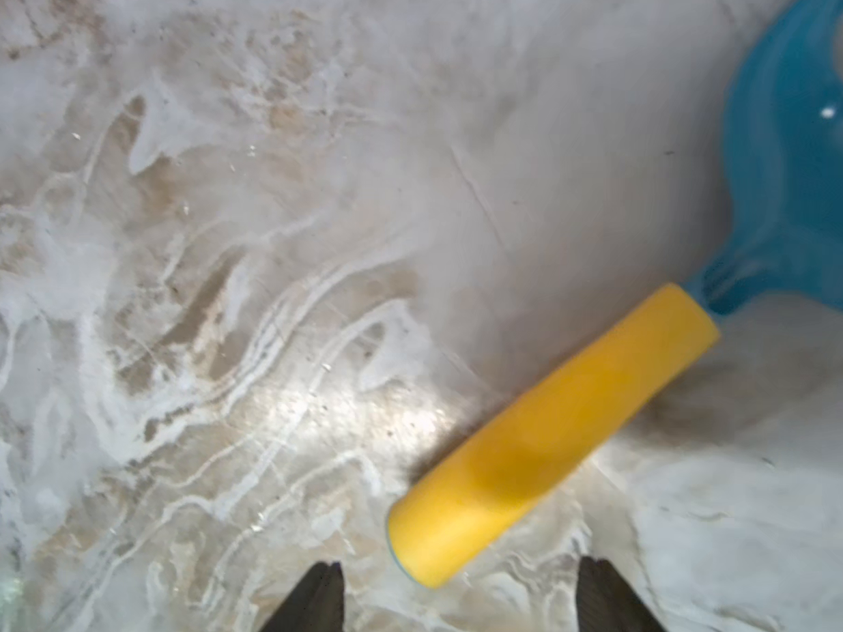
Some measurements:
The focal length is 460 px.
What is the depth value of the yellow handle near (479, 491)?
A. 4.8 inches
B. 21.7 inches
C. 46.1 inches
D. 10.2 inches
A
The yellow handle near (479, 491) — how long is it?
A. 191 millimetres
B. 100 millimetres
B
